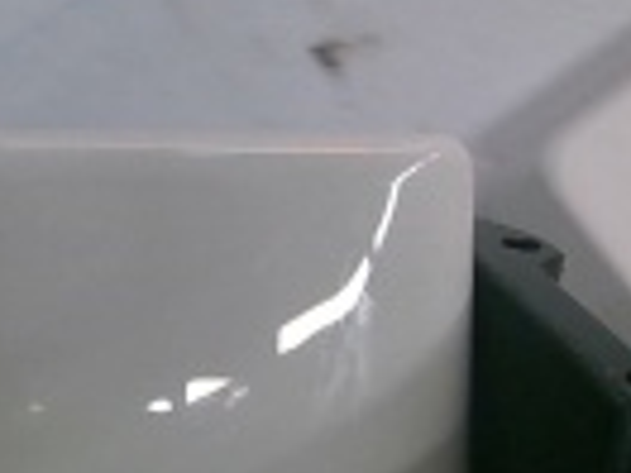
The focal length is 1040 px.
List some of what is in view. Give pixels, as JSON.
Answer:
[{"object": "glossy white charger plug", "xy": [174, 427]}]

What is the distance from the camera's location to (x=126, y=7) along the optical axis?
0.713ft

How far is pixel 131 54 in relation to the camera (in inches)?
8.48

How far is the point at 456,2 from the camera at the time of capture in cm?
23.4

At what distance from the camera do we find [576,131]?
0.200 m

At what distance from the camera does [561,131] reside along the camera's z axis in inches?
7.93

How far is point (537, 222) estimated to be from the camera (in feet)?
0.676

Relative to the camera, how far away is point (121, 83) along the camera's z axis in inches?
8.40
